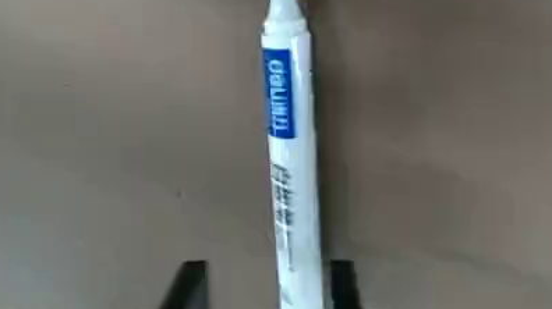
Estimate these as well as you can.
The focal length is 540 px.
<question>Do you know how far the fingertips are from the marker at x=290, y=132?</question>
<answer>1.7 in.</answer>
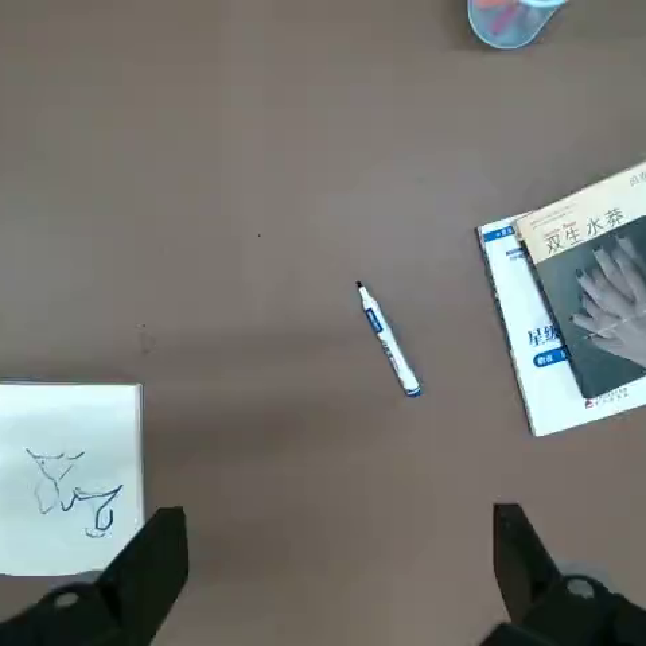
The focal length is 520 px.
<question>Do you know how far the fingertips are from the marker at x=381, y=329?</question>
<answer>15.8 in.</answer>
